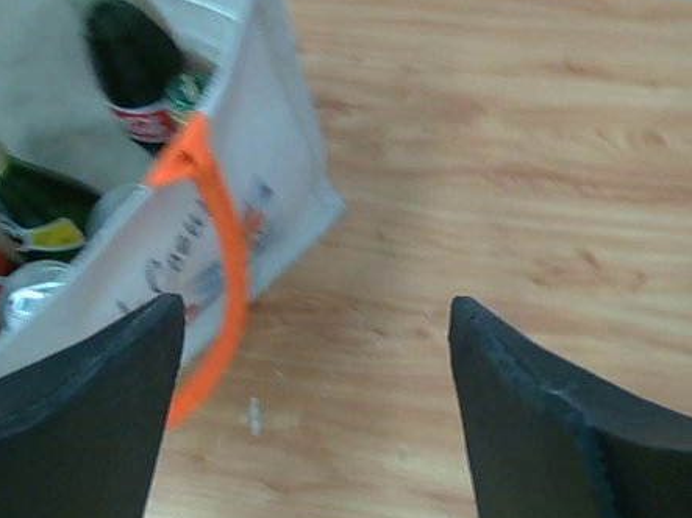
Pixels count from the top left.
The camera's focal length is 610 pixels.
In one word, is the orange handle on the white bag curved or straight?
Curved
please estimate depth for the spot at 164,378
Reply in plain English.
About 0.134 metres.
What distance is the spot located at 127,49 from the camera at? Reply in plain English.
Depth: 0.322 metres.
Distance of the spot located at 127,49 relative to the spot at 605,156? Reply in plain English.
Just about 0.371 metres.
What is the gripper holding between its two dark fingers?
Nothing, it's empty
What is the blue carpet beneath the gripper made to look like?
It's a wood-grain surface, not blue carpet
what is the distance from camera to the spot at 609,85 minus the distance to the spot at 174,155
Reply in plain English.
The spot at 609,85 is 0.270 metres farther back.
